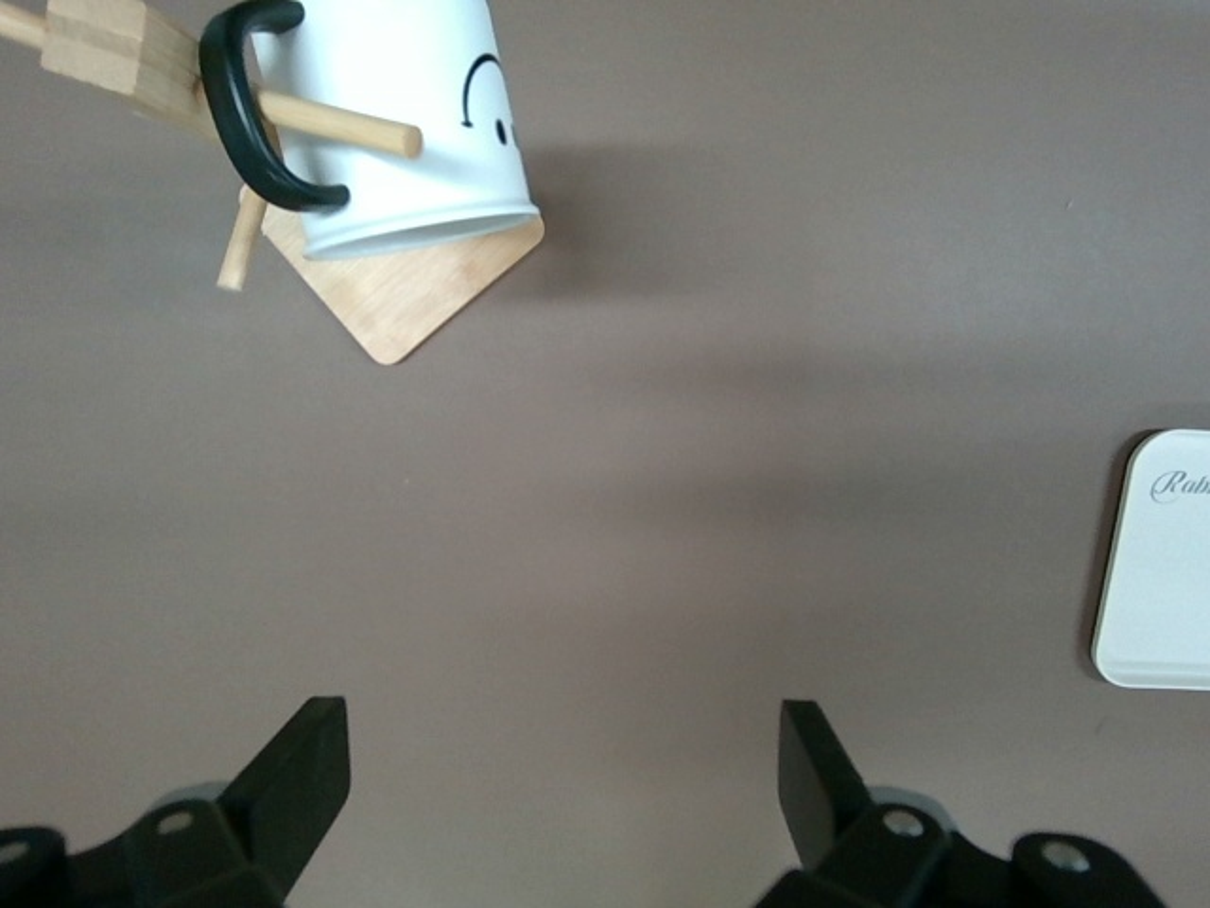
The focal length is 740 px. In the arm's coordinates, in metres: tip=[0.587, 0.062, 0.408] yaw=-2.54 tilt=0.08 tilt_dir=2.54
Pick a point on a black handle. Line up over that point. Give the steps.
Black handle: at (267, 174)
Where the gripper would land: (583, 459)
Error right in the picture ≈ -0.090 m
Error up in the picture ≈ 0.142 m
Picture right, in the arm's axes = (cos(yaw), sin(yaw)) = (cos(-2.54), sin(-2.54)) = (-0.824, -0.566)
Picture up, in the arm's axes = (-sin(yaw), cos(yaw)) = (0.566, -0.824)
Move = error right × picture right + error up × picture up = -0.090 × (-0.824, -0.566) + 0.142 × (0.566, -0.824) = (0.155, -0.066) m
New position = tip + move = (0.587, 0.062) + (0.155, -0.066) = (0.742, -0.004) m
Length of the move = √(0.155² + (-0.066)²) = 0.168 m
Already lined up (within 0.02 m)? 0.168 ≥ 0.02, so no
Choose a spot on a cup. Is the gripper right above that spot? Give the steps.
Cup: at (405, 61)
Where the gripper would land: (583, 459)
Error right in the picture ≈ -0.051 m
Error up in the picture ≈ 0.182 m
Picture right, in the arm's axes = (cos(yaw), sin(yaw)) = (cos(-2.54), sin(-2.54)) = (-0.824, -0.566)
Picture up, in the arm's axes = (-sin(yaw), cos(yaw)) = (0.566, -0.824)
Move = error right × picture right + error up × picture up = -0.051 × (-0.824, -0.566) + 0.182 × (0.566, -0.824) = (0.145, -0.121) m
New position = tip + move = (0.587, 0.062) + (0.145, -0.121) = (0.732, -0.059) m
Length of the move = √(0.145² + (-0.121)²) = 0.189 m
Lined up (within 0.02 m)? 0.189 ≥ 0.02, so no
